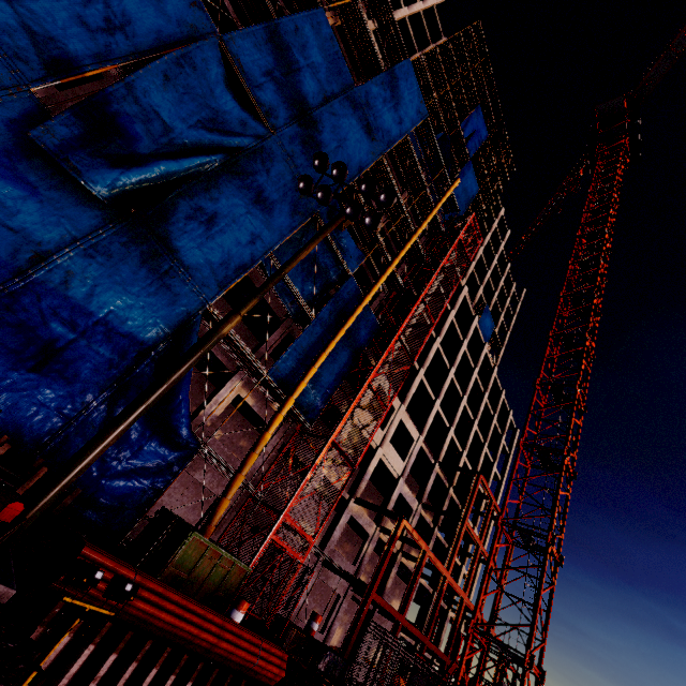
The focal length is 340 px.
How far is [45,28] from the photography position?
10305 mm

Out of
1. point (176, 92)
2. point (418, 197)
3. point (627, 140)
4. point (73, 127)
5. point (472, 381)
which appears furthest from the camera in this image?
point (627, 140)

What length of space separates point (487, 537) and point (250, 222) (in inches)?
1635

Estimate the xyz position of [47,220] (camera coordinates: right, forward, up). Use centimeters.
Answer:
(-886, 1030, 368)

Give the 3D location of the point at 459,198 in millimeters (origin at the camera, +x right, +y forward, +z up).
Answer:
(13425, 39594, 16642)

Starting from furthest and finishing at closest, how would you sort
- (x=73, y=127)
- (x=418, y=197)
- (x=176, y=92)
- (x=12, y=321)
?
(x=418, y=197)
(x=176, y=92)
(x=73, y=127)
(x=12, y=321)

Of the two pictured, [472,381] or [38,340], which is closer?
[38,340]

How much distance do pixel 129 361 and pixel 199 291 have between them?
3660 millimetres

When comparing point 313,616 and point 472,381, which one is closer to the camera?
point 313,616

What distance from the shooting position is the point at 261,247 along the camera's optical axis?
15.7 m

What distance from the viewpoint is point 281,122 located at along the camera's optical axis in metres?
16.6

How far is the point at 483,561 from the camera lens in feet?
100

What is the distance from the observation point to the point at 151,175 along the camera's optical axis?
1200 centimetres

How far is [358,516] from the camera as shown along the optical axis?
76.1ft

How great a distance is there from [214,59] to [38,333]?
12524mm

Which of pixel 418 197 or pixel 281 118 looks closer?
pixel 281 118

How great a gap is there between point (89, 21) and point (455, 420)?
34.3 meters

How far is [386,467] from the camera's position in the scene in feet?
85.8

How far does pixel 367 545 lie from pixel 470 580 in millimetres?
9503

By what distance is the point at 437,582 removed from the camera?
27.5m

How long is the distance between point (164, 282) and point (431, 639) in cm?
4586

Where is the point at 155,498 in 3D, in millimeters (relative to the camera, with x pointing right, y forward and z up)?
(-6735, 12352, -5616)

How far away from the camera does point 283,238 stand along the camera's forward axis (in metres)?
16.6
